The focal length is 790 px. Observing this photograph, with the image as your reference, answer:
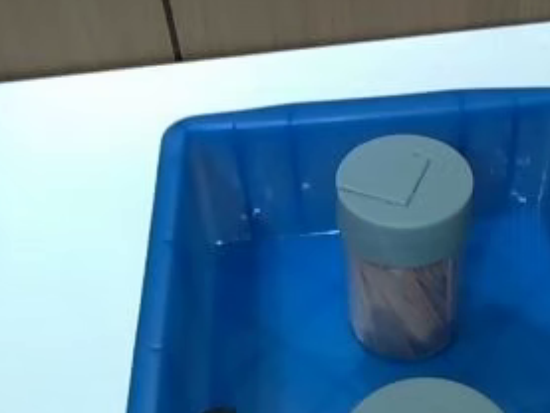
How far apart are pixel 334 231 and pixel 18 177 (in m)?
0.171

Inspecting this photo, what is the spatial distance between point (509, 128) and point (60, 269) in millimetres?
211

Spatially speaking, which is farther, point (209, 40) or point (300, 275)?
point (209, 40)

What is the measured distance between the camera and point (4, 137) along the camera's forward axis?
1.456 ft

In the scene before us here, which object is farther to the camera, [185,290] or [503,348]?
[503,348]

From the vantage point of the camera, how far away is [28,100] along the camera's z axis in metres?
0.467

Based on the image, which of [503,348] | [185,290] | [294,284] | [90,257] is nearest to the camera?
[185,290]

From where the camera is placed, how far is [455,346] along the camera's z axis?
0.312 meters

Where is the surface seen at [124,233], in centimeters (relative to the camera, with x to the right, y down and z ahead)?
(-7.0, 1.2, 38.3)

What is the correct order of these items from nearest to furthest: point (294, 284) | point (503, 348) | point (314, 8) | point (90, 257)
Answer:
1. point (503, 348)
2. point (294, 284)
3. point (90, 257)
4. point (314, 8)

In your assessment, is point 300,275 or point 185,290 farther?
point 300,275

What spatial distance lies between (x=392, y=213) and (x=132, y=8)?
0.870 feet

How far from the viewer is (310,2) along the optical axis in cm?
46.8

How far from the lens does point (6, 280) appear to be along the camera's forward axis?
368 millimetres

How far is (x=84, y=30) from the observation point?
0.468 meters

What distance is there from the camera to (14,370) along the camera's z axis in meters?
0.333

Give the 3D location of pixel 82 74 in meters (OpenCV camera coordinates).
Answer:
(-0.114, -0.080, 0.482)

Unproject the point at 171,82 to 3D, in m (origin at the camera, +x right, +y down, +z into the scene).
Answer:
(-0.060, -0.074, 0.470)

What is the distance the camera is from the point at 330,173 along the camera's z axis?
13.21 inches

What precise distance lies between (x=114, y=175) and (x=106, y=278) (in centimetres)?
7.0

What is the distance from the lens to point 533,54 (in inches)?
18.26

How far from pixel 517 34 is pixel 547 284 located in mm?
211

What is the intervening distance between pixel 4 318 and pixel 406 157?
191 millimetres
